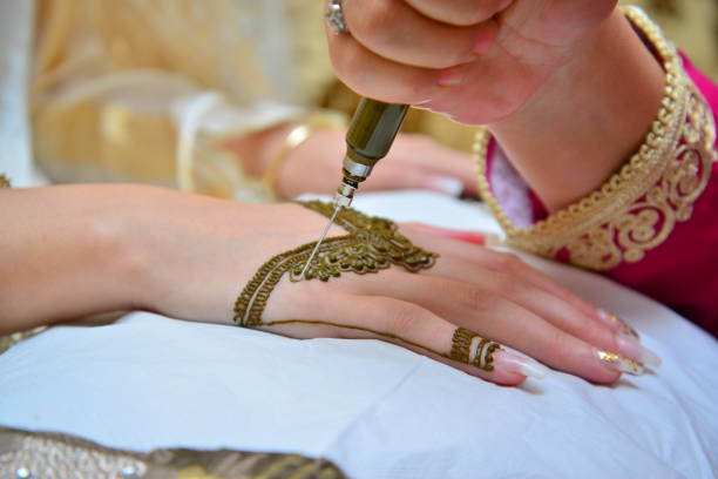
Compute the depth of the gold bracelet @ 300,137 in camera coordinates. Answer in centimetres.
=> 54.7 cm.
